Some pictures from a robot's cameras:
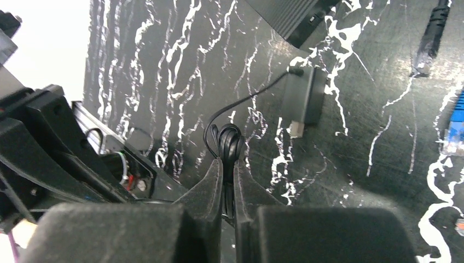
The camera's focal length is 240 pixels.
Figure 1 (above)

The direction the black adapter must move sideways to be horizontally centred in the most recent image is left.
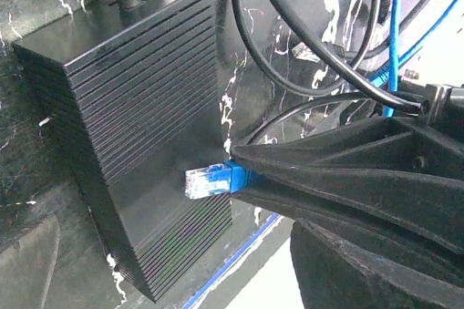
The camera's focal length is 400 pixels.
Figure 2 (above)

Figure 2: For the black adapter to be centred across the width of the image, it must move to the right.
